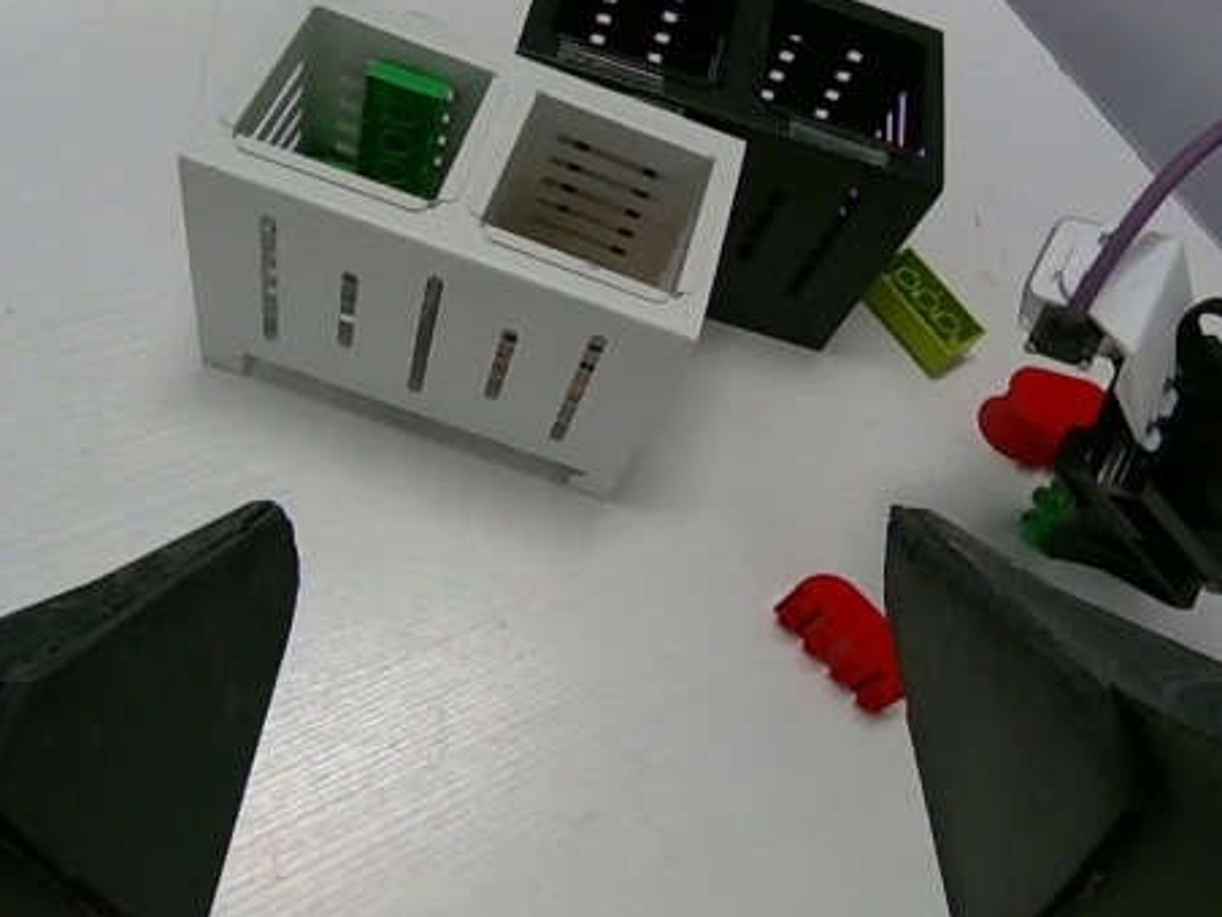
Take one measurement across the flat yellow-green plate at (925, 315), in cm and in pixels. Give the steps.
Real span ≈ 4.0 cm
Edge pixels: (895, 336), (948, 289)
Apparent span = √((948 − 895)² + (336 − 289)²) = 71 px
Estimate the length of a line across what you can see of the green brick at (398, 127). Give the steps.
Real span ≈ 3.6 cm
Edge pixels: (359, 121), (445, 135)
Apparent span = √((445 − 359)² + (135 − 121)²) = 87 px
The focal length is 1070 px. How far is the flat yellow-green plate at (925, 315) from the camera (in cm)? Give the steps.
Distance = focal length × real span ÷ apparent span = 1070 × 4.0 ÷ 71 = 60.3 cm
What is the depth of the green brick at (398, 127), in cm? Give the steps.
Distance = focal length × real span ÷ apparent span = 1070 × 3.6 ÷ 87 = 44.3 cm
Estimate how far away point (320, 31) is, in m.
0.414
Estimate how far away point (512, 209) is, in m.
0.471
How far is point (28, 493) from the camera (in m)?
0.415
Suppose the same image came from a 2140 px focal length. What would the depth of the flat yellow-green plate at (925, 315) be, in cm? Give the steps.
Distance = focal length × real span ÷ apparent span = 2140 × 4.0 ÷ 71 = 120.6 cm
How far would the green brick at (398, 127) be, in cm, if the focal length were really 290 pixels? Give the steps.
Distance = focal length × real span ÷ apparent span = 290 × 3.6 ÷ 87 = 12.0 cm
